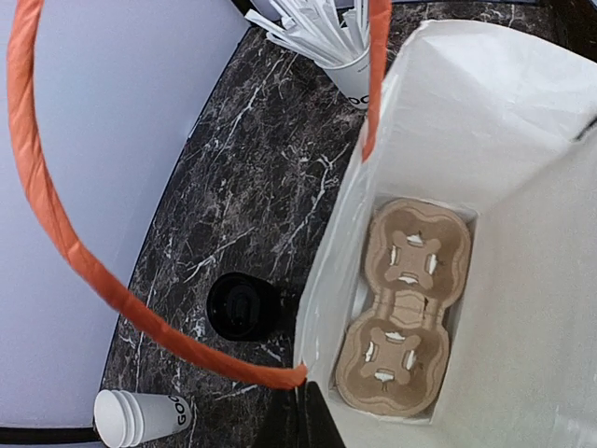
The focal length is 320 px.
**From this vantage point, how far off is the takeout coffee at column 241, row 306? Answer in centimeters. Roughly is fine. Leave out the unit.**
41

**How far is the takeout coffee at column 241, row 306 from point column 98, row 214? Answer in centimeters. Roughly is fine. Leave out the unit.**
39

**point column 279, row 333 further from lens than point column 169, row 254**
nope

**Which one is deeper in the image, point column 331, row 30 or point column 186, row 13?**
point column 186, row 13

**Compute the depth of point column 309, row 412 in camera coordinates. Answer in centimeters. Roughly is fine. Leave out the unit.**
7

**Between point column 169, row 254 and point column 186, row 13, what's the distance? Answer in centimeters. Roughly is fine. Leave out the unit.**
56

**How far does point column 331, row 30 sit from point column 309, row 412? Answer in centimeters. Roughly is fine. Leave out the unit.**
44

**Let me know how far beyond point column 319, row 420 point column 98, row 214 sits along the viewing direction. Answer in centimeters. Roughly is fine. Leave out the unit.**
51

